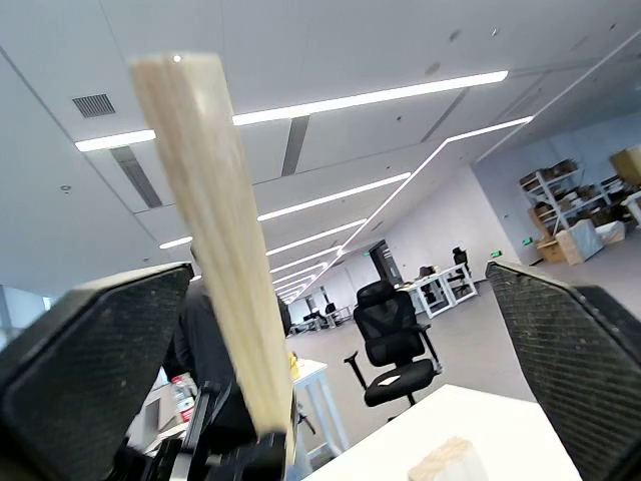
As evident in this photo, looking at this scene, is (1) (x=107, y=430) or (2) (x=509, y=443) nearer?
(1) (x=107, y=430)

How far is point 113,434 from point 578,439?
9.5 centimetres

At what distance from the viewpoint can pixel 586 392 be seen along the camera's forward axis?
60 millimetres

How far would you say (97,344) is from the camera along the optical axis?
58 millimetres

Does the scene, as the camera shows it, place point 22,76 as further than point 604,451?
Yes

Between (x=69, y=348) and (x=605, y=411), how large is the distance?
0.097 m

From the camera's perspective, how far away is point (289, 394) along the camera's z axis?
0.152 m

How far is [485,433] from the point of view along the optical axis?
55.8 centimetres

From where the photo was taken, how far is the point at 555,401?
6.9cm

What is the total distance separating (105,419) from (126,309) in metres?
0.022

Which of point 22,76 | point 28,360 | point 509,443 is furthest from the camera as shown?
point 22,76

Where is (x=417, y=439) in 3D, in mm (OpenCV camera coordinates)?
(175, 388, 641)

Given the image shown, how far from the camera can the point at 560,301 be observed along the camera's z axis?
66 mm

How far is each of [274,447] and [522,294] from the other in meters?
0.131

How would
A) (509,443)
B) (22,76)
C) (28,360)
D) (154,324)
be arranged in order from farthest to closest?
(22,76) → (509,443) → (154,324) → (28,360)

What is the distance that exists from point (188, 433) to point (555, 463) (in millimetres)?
492

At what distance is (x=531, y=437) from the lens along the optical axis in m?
0.493

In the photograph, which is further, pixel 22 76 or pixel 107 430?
pixel 22 76

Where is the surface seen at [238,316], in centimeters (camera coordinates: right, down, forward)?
(-3.7, 2.4, 11.9)

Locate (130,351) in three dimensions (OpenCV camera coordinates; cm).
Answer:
(-4.5, 2.1, 6.8)

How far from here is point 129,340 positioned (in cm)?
6.7

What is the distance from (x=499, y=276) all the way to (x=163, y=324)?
0.096 meters

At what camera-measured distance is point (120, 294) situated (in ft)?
0.212
